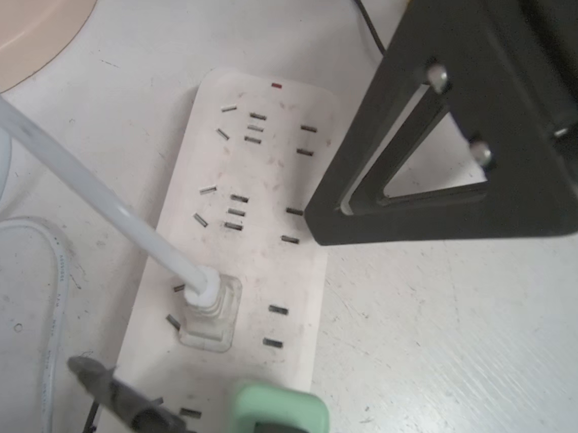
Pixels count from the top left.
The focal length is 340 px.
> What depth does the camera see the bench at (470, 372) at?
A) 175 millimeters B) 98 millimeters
A)
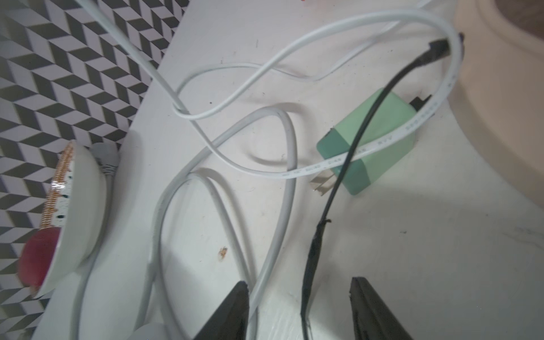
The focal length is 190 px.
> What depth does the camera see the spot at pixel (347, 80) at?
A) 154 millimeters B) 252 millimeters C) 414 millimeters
A)
